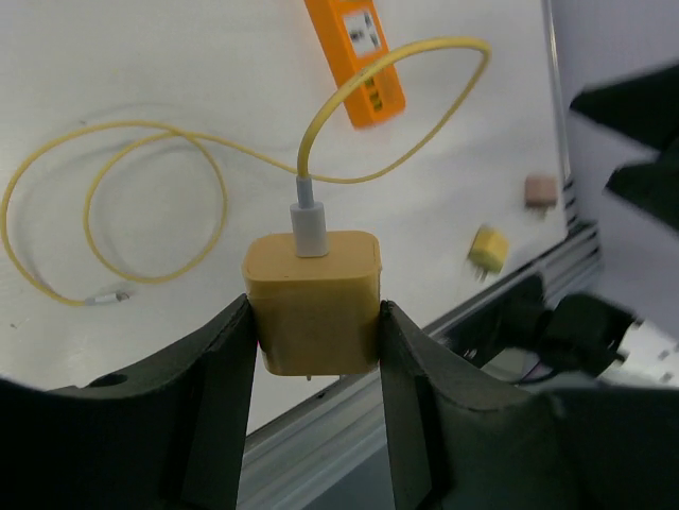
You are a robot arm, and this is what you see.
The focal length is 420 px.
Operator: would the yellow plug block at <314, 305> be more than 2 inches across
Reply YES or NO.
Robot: NO
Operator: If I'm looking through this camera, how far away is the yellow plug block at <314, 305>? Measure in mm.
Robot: 124
